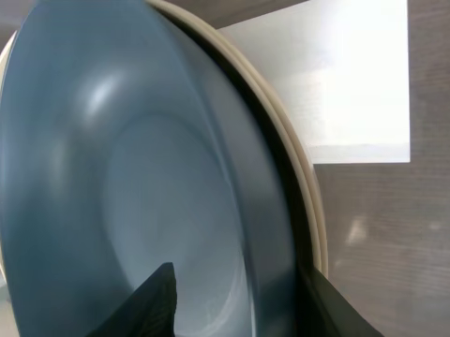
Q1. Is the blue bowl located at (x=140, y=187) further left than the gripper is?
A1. yes

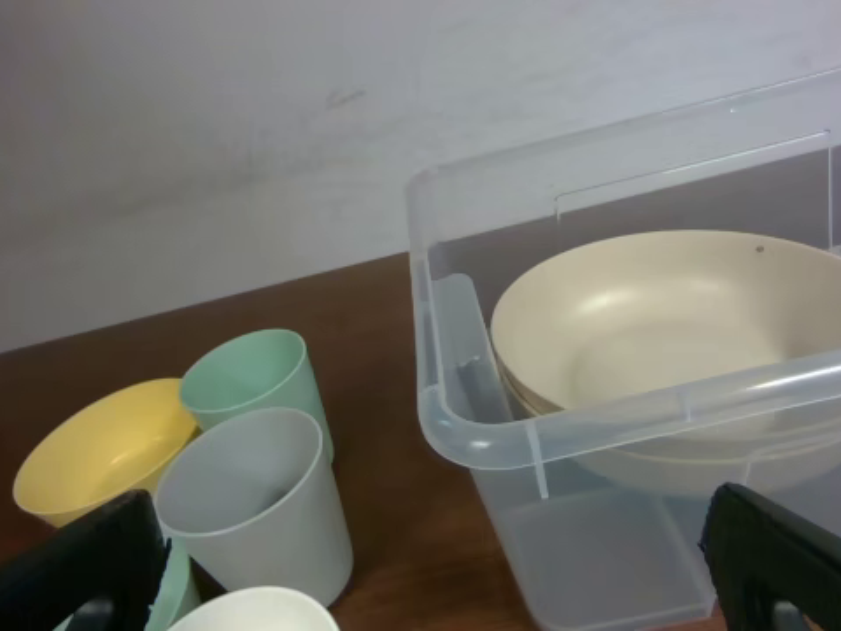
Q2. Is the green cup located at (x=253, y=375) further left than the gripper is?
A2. yes

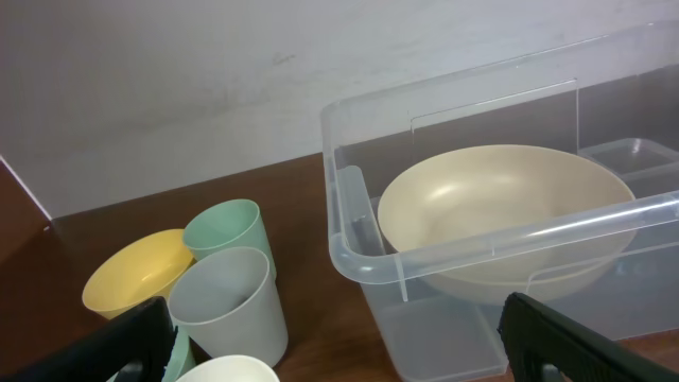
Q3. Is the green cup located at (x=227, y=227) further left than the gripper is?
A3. yes

